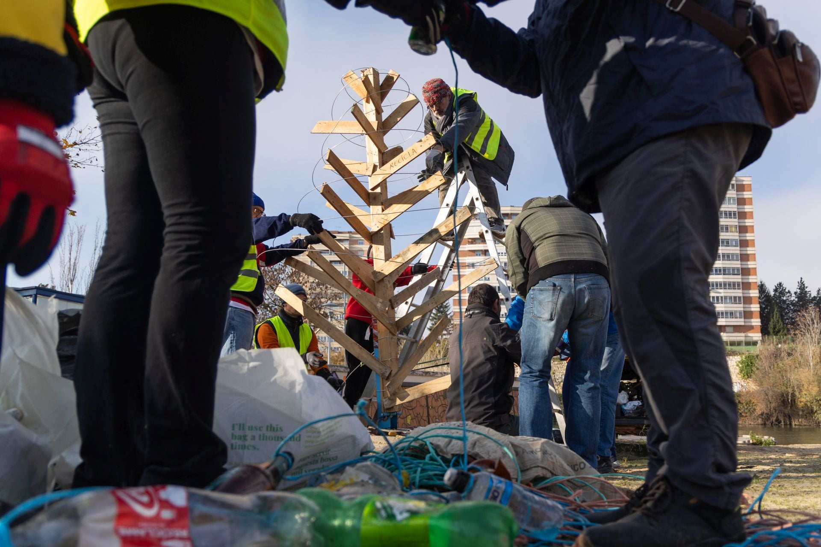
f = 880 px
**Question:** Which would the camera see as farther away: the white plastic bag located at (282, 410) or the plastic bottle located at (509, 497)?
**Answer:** The white plastic bag.

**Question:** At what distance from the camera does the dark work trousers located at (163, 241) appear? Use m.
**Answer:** 1.83 metres.

